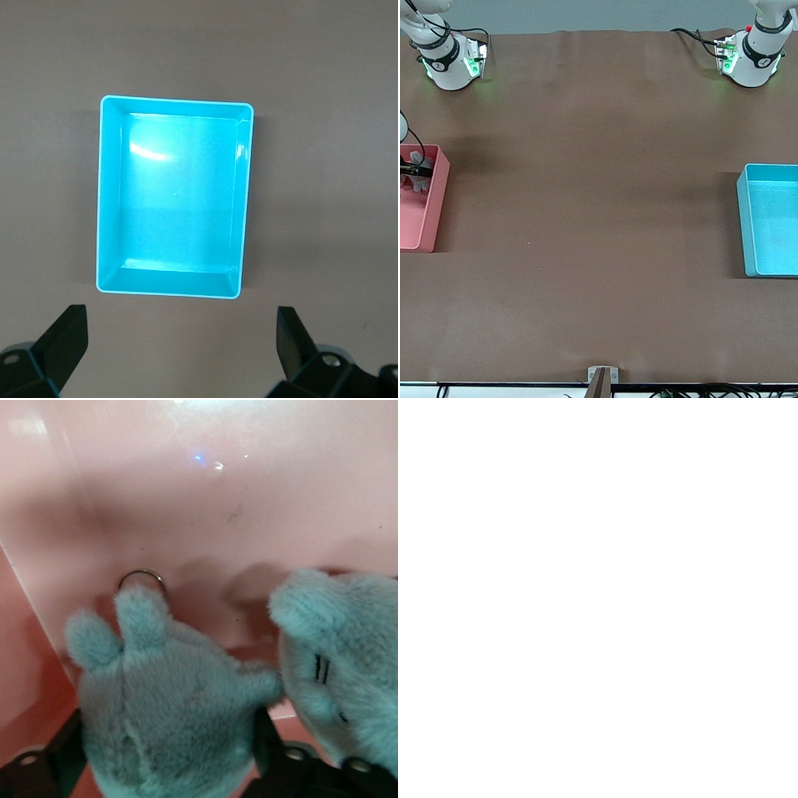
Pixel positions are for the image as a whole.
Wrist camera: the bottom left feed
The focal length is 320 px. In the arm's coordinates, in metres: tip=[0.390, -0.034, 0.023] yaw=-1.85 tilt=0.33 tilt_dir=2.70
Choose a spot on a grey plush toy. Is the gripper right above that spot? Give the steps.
Grey plush toy: at (166, 698)
Going straight down, the gripper lands at: (176, 681)
Offset right in the image: about 0.004 m
Offset up in the image: about 0.038 m, after correcting for the viewing angle (in raw pixels, the point is below the landing spot)
Image right, in the arm's axes = (cos(yaw), sin(yaw)) = (cos(-1.85), sin(-1.85)) = (-0.276, -0.961)
Image up, in the arm's axes = (-sin(yaw), cos(yaw)) = (0.961, -0.276)
Move = offset right * image right + offset up * image up = 0.004 * (-0.276, -0.961) + 0.038 * (0.961, -0.276) = (0.035, -0.014) m
Target = tip + move = (0.390, -0.034) + (0.035, -0.014) = (0.425, -0.048) m
Distance to move = sqrt(0.035^2 + (-0.014)^2) = 0.038 m
Lined up (within 0.02 m)? 0.038 >= 0.02, so no
